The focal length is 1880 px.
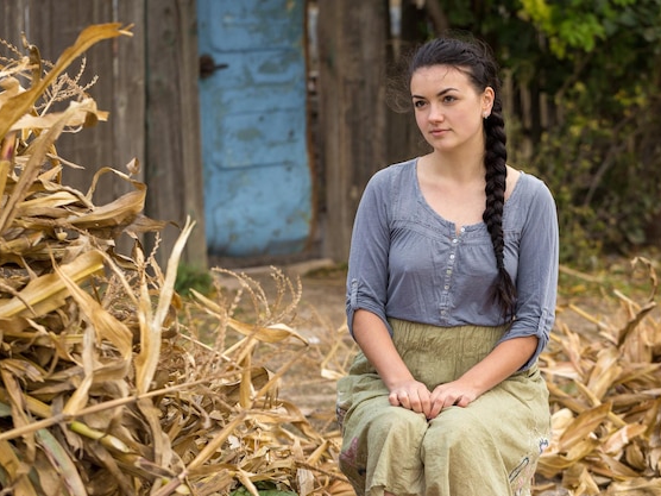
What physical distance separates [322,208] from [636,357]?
6.61 m

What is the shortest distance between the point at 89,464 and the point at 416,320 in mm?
1450

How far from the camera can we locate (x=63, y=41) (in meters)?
9.73

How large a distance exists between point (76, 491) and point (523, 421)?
1.61 metres

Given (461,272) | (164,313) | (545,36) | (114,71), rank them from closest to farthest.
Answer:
(164,313) → (461,272) → (114,71) → (545,36)

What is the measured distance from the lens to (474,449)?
4636 millimetres

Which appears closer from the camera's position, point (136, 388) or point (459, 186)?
point (136, 388)

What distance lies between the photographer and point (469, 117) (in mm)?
5081

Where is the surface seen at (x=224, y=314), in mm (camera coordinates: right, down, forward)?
(-254, 159, 4493)

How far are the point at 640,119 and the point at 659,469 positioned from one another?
8163 millimetres

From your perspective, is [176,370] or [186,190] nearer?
[176,370]

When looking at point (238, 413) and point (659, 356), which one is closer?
point (238, 413)

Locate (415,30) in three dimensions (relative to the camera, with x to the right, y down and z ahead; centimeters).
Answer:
(61, -157, 1360)

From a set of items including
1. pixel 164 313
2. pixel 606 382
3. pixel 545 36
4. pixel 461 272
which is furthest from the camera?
pixel 545 36

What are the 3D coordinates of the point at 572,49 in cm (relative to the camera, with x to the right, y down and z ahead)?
(176, -145, 1372)

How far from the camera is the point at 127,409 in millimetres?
3901

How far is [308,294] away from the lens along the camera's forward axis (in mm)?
11919

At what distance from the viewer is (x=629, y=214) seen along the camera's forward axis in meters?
14.7

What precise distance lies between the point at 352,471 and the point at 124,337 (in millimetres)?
1375

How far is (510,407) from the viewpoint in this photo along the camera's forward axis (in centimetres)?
497

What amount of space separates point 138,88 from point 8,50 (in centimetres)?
233

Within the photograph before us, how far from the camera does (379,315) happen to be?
5184mm

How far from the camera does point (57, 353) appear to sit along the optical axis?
153 inches
